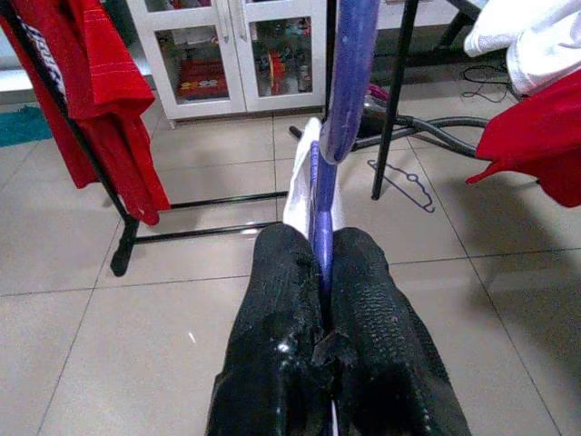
Q: Distance from camera: which is greater, the spot at [271, 211] or the spot at [298, 72]? Answer in JSON.
A: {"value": "spot at [298, 72]"}
Q: Would you say the spot at [514, 49] is behind the spot at [203, 327], depth-wise, from the camera's view? Answer in JSON.
A: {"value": false}
Q: Which one is more in the foreground, the spot at [154, 58] or the spot at [286, 244]? Answer in JSON.
A: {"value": "spot at [286, 244]"}
Q: How far away from the viewer does the spot at [336, 270] sit? (Unit: centimetres) Answer in JSON.
A: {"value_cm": 7.8}
